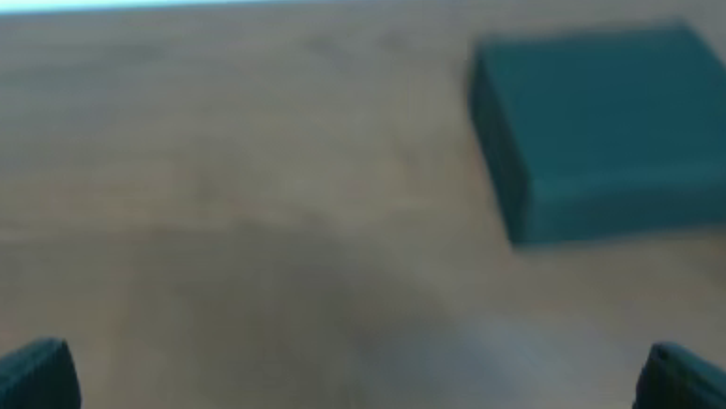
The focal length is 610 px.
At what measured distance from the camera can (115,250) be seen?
0.522 m

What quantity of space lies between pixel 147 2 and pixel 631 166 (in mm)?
609

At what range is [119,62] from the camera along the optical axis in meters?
0.676

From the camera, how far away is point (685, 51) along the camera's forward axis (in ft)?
1.735

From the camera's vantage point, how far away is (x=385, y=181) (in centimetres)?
56.2

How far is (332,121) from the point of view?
24.10 inches

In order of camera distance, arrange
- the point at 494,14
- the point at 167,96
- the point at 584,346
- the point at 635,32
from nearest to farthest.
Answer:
the point at 584,346
the point at 635,32
the point at 167,96
the point at 494,14

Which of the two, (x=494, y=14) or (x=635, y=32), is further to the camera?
(x=494, y=14)

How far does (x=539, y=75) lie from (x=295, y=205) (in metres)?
0.240

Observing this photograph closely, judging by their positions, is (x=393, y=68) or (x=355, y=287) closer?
(x=355, y=287)

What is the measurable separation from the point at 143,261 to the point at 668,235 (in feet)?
1.438

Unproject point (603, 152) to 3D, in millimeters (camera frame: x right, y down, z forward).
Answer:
(182, -40, 462)

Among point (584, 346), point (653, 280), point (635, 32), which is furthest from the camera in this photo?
point (635, 32)

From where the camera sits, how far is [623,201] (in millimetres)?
459

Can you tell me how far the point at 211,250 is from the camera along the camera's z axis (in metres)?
0.520

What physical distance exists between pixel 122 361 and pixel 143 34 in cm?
41.1

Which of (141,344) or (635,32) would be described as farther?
(635,32)

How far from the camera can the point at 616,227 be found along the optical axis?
0.490 metres

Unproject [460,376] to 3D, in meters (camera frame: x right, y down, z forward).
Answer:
(0.070, 0.123, 0.451)

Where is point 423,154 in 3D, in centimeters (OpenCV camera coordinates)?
(5.7, -4.8, 58.1)

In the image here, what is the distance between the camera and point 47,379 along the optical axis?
0.292 ft

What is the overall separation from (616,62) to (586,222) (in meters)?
0.151

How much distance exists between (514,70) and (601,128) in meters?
0.092
